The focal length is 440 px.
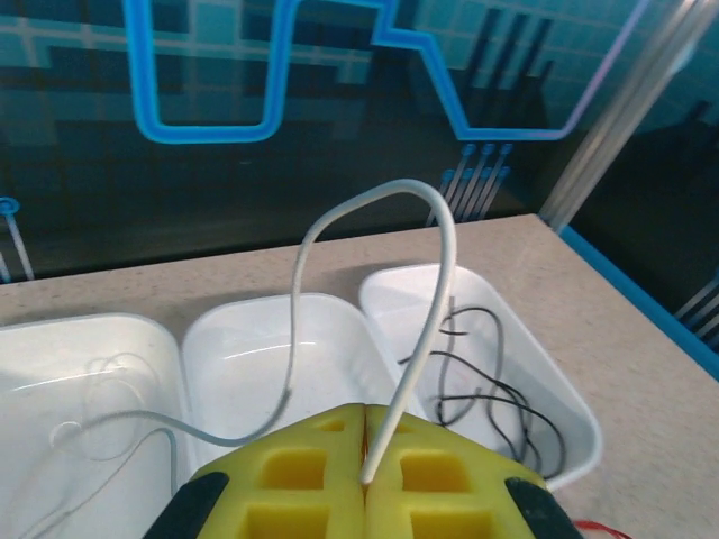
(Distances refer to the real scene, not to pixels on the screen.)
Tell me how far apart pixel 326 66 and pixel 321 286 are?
0.779 ft

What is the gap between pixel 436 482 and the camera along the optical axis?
72 mm

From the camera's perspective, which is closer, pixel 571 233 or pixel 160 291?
pixel 160 291

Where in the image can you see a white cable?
[449, 253]

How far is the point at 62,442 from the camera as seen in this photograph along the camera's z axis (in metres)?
0.326

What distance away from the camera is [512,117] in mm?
594

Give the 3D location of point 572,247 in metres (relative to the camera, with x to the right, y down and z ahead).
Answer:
(0.379, -0.038, 0.774)

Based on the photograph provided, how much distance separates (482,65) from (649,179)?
13.81 inches

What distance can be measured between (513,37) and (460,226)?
0.894 feet

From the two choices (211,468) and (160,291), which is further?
(160,291)

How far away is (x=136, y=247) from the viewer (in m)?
0.464

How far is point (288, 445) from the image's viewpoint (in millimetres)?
72

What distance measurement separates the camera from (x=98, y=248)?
1.457ft

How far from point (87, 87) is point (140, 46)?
5.4 centimetres

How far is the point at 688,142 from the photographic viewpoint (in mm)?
611

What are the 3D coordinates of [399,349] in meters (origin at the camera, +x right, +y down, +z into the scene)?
(0.043, 0.087, 0.470)

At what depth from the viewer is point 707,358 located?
24.48 inches

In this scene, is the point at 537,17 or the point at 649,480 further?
the point at 537,17
